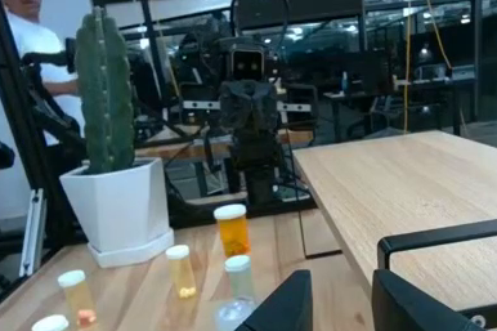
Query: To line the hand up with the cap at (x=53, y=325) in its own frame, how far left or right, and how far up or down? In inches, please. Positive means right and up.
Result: (-9.3, -6.1)
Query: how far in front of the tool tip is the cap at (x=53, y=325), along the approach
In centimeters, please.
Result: 21.2
